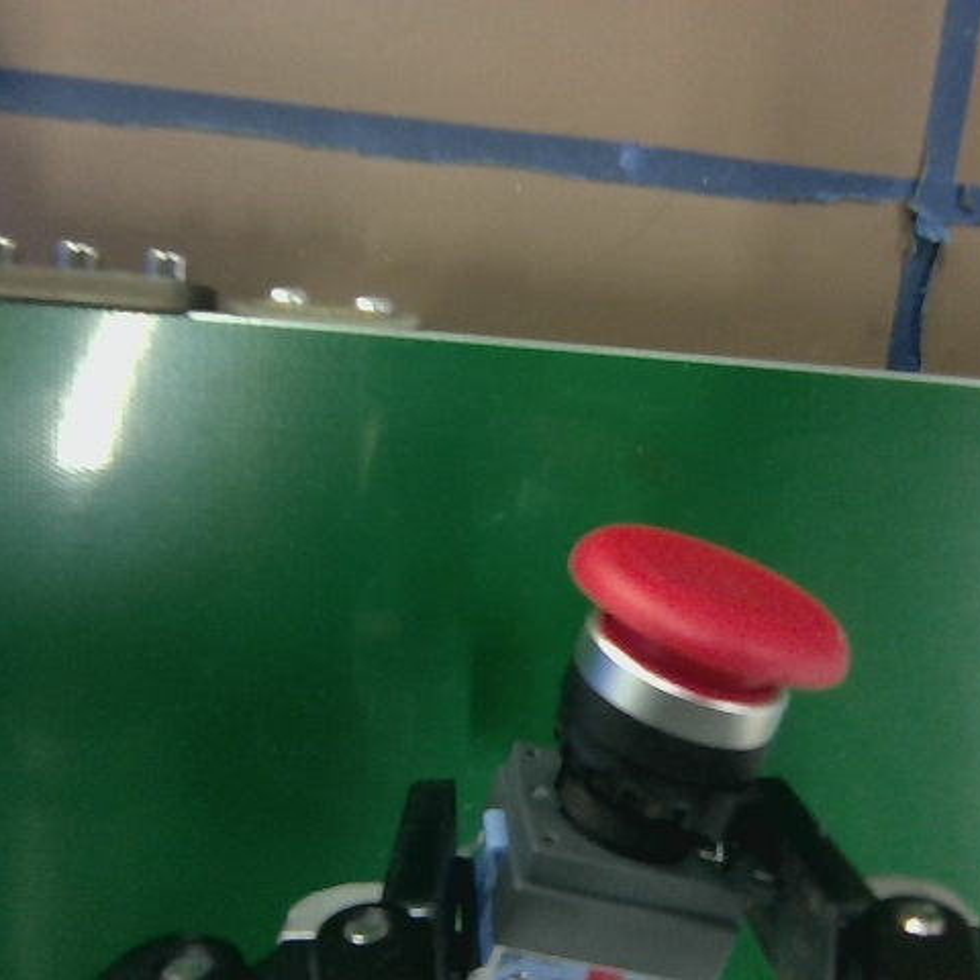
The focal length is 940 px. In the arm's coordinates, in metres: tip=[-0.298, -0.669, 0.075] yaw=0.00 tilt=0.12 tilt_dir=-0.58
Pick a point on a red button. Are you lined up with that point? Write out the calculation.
Red button: at (711, 621)
Where the gripper would land: (597, 832)
Offset right in the image: about 0.014 m
Offset up in the image: about 0.041 m
Image right, in the arm's axes = (cos(yaw), sin(yaw)) = (cos(0.00), sin(0.00)) = (1.000, 0.000)
Image up, in the arm's axes = (-sin(yaw), cos(yaw)) = (0.000, 1.000)
Move = offset right * image right + offset up * image up = 0.014 * (1.000, 0.000) + 0.041 * (0.000, 1.000) = (0.014, 0.041) m
Target = tip + move = (-0.298, -0.669) + (0.014, 0.041) = (-0.284, -0.628) m
Distance to move = sqrt(0.014^2 + 0.041^2) = 0.043 m
Lined up (within 0.02 m)? 0.043 >= 0.02, so no
